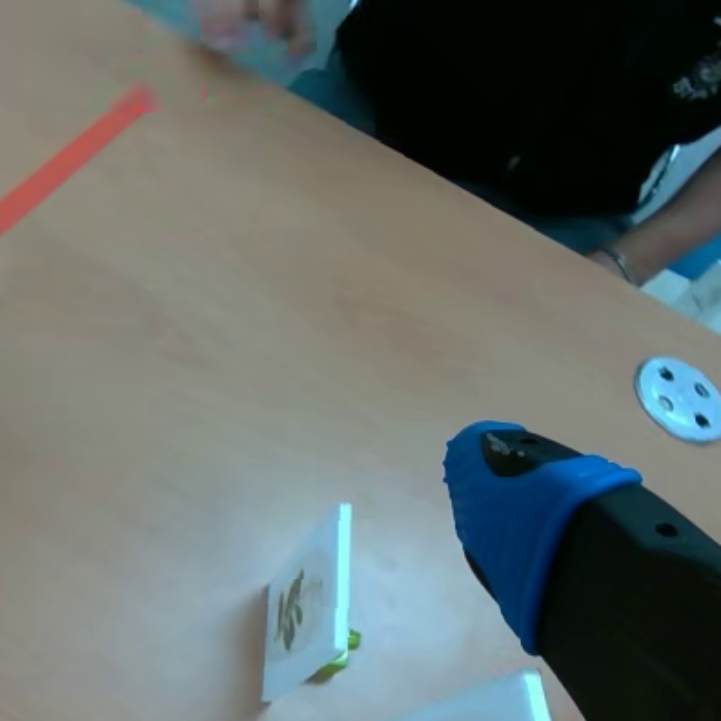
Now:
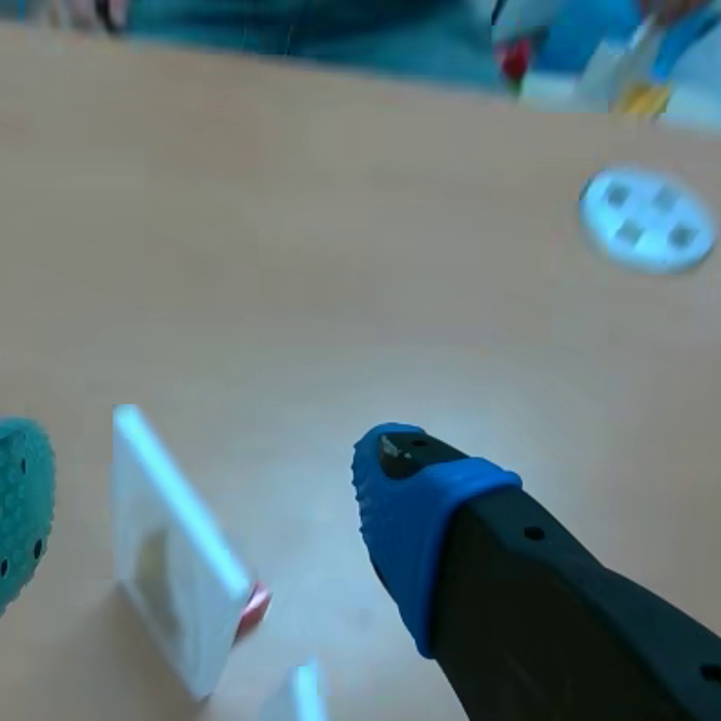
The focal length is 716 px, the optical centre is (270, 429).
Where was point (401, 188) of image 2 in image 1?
[514, 309]
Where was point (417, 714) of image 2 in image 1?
[405, 634]
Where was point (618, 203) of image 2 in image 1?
[665, 380]
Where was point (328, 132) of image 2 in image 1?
[477, 250]
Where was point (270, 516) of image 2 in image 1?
[353, 479]
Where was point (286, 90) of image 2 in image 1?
[458, 210]
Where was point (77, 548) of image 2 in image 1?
[227, 447]
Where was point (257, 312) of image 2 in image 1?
[388, 350]
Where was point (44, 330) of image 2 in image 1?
[246, 305]
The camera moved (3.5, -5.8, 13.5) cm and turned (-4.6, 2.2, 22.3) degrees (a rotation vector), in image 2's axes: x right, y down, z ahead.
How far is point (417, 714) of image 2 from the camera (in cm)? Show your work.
Same point in image 1: (405, 634)
Lens distortion: small
Without the rotation = (405, 634) rotated by (4.6, -2.2, -22.3) degrees = (430, 514)
Disparity in y = 514 - 714 = -200 px
Pixels from centre = 514 - 429 = 85 px
Depth = (focal length * move down - pixels from centre * move ahead) / disparity = (716 * (-5.8) - 85 * 13.5) / (-200) = (-4152.8 - 1147.5) / (-200) = -5300.3 / (-200) = 26.5 cm
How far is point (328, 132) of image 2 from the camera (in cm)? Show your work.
Same point in image 1: (477, 250)
Lens distortion: small
Without the rotation = (477, 250) rotated by (4.6, -2.2, -22.3) degrees = (358, 129)
Disparity in x = 358 - 328 = 30 px
Pixels from centre = 358 - 270 = 88 px
Depth = (focal length * move right - pixels from centre * move ahead) / disparity = (716 * 3.5 - 88 * 13.5) / 30 = (2506 - 1188) / 30 = 1318 / 30 = 43.9 cm
